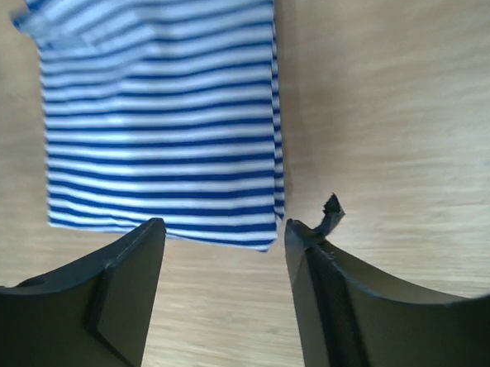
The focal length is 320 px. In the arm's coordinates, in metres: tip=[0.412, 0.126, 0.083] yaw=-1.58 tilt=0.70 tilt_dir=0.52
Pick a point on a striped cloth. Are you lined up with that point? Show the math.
Striped cloth: at (160, 96)
Going straight down, the gripper lands at: (246, 206)
Error right in the image ≈ -0.058 m
Error up in the image ≈ 0.057 m
Image right, in the arm's axes = (cos(yaw), sin(yaw)) = (cos(-1.58), sin(-1.58)) = (-0.009, -1.000)
Image up, in the arm's axes = (-sin(yaw), cos(yaw)) = (1.000, -0.009)
Move = error right × image right + error up × image up = -0.058 × (-0.009, -1.000) + 0.057 × (1.000, -0.009) = (0.058, 0.057) m
Goal = tip + move = (0.412, 0.126) + (0.058, 0.057) = (0.470, 0.183) m
Length of the move = √(0.058² + 0.057²) = 0.081 m
Lined up (within 0.02 m)? 0.081 ≥ 0.02, so no
